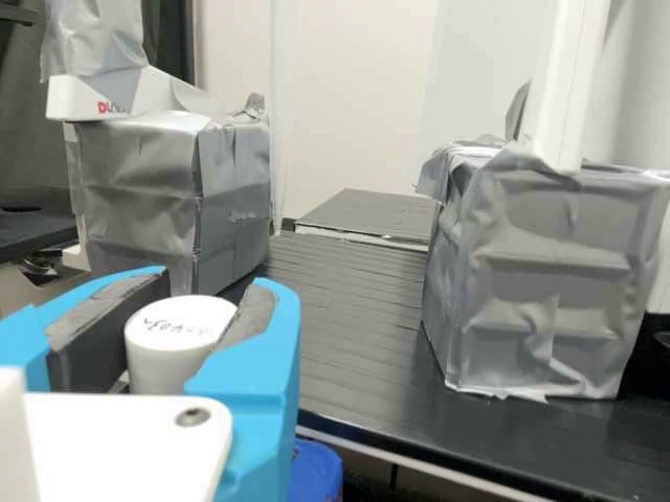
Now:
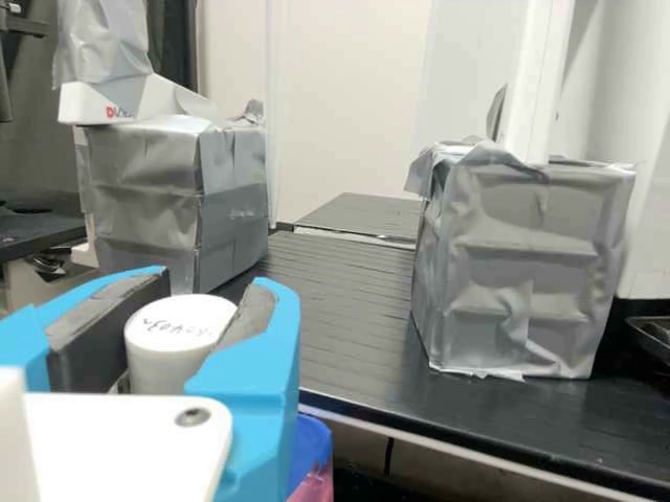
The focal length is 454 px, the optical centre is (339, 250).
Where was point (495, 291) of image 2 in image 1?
[518, 306]
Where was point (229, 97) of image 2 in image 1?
[227, 89]
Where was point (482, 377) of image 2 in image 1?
[502, 397]
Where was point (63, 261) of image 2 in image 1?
[53, 264]
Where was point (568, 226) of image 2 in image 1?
[600, 237]
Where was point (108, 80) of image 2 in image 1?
[100, 72]
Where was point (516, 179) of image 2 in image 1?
[545, 186]
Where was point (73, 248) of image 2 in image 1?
[64, 250]
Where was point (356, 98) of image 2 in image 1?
[357, 91]
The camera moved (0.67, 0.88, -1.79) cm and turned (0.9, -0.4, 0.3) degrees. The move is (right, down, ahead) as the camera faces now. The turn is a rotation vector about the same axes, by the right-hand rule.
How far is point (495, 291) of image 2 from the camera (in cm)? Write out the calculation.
Same point in image 1: (518, 306)
Lens distortion: small
Corrected for the turn = (518, 306) rotated by (-0.9, 0.4, -0.3) degrees = (522, 312)
Parallax in x = 522 − 495 = 27 px
Pixels from centre = 522 − 339 = 183 px
Depth = (focal length × move right − pixels from centre × move ahead) / parallax = (454 × 0.67 − 183 × (-1.79)) / 27 = (304.18 − (-327.57)) / 27 = 631.75 / 27 = 23.4 cm
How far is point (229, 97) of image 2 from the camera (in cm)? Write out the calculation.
Same point in image 1: (227, 89)
Lens distortion: small
Corrected for the turn = (227, 89) rotated by (-0.9, 0.4, -0.3) degrees = (230, 98)
Parallax in x = 230 − 229 = 1 px, too small to triangulate
Depth by eye ≈ 114.4 cm
